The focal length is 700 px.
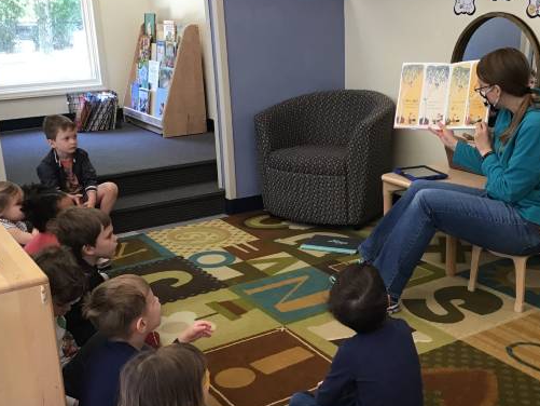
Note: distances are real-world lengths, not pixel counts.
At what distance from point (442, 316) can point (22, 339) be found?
181 cm

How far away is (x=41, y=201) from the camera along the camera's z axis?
3.10 meters

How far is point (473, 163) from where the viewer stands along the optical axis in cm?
324

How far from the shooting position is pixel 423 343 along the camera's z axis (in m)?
2.79

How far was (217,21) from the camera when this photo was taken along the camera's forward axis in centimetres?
430

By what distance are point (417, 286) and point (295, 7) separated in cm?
211

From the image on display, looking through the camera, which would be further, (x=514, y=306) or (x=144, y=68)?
(x=144, y=68)

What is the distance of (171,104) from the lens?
6.01m

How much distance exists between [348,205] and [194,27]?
2.63 metres

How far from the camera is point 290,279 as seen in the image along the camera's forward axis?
3515mm

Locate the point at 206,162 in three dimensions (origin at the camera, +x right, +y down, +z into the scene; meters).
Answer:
(-0.45, -0.29, 5.04)

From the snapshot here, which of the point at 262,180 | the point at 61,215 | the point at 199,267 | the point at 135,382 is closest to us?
the point at 135,382

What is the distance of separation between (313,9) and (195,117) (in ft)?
6.00

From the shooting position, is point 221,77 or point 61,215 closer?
point 61,215

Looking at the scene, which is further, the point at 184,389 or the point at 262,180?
the point at 262,180

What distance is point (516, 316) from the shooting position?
9.75 ft

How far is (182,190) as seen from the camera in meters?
4.82

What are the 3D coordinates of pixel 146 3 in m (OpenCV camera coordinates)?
(-1.19, -1.92, 6.96)

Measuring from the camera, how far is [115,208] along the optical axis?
4.42 metres

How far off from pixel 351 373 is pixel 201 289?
1566 millimetres

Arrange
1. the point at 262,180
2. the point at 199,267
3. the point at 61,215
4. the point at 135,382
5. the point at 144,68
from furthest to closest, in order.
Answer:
the point at 144,68 > the point at 262,180 > the point at 199,267 > the point at 61,215 > the point at 135,382

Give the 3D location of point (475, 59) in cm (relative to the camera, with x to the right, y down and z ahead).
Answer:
(109, -76, 367)

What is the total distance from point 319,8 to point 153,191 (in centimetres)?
165
